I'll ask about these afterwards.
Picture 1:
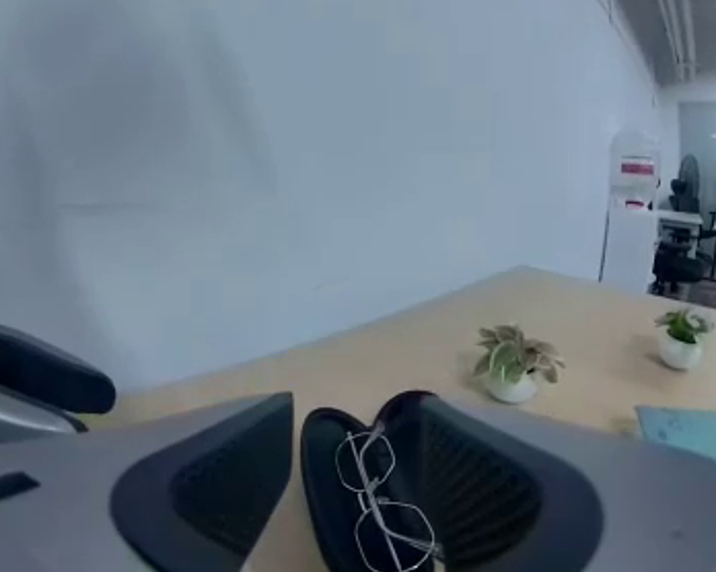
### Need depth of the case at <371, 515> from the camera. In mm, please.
It's roughly 200 millimetres from the lens.

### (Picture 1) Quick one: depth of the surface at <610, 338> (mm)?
Roughly 418 millimetres from the viewpoint.

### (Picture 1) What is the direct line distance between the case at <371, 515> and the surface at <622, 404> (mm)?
Close to 303 millimetres.

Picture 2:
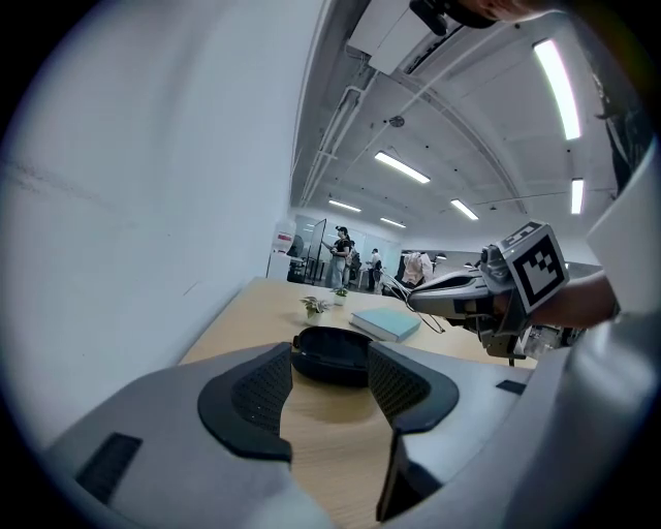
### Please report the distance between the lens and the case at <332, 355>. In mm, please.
About 298 millimetres from the camera.

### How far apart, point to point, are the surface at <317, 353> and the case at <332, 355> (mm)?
Just about 33 millimetres.

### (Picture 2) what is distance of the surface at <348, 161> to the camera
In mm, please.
Roughly 3696 millimetres.

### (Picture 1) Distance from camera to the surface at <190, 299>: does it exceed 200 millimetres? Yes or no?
yes

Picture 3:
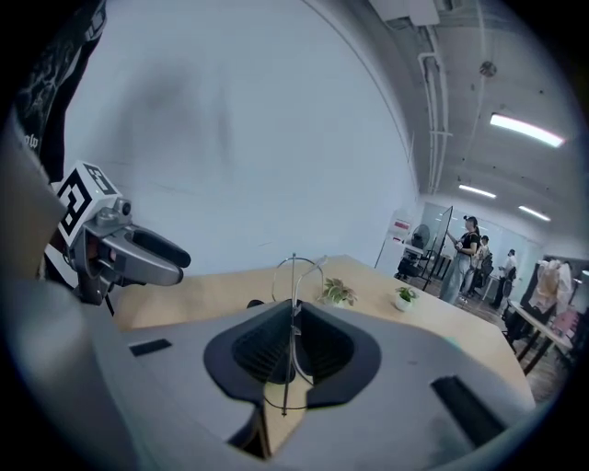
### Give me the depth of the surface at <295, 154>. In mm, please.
Close to 513 millimetres.

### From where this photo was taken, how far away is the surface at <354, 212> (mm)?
About 953 millimetres from the camera.

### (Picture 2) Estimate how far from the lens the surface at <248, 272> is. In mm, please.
Somewhere near 942 millimetres.

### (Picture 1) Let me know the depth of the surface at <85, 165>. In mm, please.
I'd estimate 296 millimetres.

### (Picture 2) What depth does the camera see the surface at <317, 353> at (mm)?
The surface at <317, 353> sits about 288 millimetres away.

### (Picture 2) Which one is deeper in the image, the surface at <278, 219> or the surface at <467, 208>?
Looks like the surface at <467, 208>.

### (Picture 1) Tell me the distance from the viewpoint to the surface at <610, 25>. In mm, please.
Estimated at 1329 millimetres.

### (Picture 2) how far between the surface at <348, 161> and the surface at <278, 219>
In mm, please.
Somewhere around 2761 millimetres.

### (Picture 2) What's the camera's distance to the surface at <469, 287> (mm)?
Close to 147 millimetres.

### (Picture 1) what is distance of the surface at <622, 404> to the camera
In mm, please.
It's about 286 millimetres away.

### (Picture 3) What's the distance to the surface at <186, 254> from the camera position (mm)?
The depth is 179 millimetres.

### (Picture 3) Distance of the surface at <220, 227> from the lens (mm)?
About 416 millimetres from the camera.

